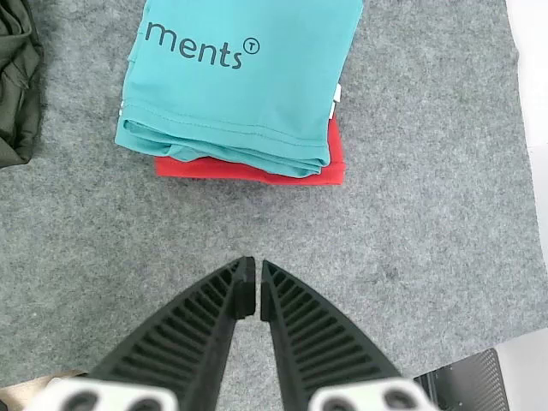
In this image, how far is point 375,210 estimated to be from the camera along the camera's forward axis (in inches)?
13.81

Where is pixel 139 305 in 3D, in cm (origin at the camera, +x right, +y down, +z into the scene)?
(-9.5, 7.4, 28.1)

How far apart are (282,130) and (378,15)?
0.17 m

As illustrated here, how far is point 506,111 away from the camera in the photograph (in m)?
0.41

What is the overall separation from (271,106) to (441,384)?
1098mm

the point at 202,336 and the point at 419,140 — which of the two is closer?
the point at 202,336

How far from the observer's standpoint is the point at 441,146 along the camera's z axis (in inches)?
14.87

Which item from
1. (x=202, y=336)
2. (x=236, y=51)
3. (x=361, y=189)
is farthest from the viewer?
(x=361, y=189)

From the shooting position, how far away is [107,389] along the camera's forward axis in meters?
0.07

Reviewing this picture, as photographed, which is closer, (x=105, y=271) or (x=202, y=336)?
(x=202, y=336)

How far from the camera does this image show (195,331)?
95 mm

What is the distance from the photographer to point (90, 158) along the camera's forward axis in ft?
0.89

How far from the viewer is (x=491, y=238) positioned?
1.306 ft

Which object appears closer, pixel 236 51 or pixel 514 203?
pixel 236 51

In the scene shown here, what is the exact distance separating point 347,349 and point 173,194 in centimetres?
22.4

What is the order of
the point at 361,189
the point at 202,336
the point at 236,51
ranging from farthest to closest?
the point at 361,189 > the point at 236,51 > the point at 202,336

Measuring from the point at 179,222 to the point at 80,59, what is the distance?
132 millimetres

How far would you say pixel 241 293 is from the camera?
11.8cm

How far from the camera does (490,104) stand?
1.315 feet

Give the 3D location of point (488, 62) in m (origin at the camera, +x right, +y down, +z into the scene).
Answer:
(0.224, -0.145, 0.401)

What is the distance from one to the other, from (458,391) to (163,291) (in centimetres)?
102.4

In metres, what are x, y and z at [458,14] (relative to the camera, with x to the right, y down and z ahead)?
(0.187, -0.187, 0.389)

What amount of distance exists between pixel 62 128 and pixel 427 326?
350 mm
